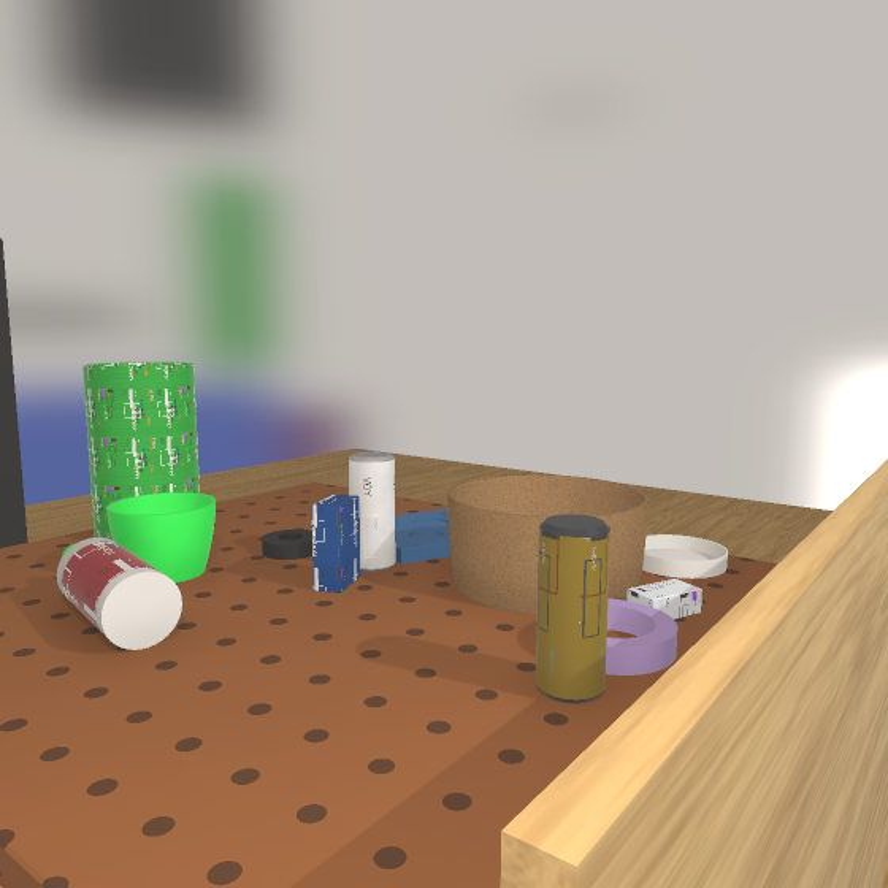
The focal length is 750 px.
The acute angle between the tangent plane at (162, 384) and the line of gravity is 0 deg.
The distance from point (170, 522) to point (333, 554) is 17.9 centimeters.
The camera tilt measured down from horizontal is 9 deg.
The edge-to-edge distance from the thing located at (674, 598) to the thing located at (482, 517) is 1.2 centimeters.
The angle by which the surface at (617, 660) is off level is 90 deg.
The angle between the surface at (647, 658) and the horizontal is 90 deg.
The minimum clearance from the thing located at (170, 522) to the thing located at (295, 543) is 6.7 centimeters.
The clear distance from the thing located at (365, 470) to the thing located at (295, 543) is 6.1 centimeters.
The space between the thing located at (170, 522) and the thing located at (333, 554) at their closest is 13.1 centimeters.
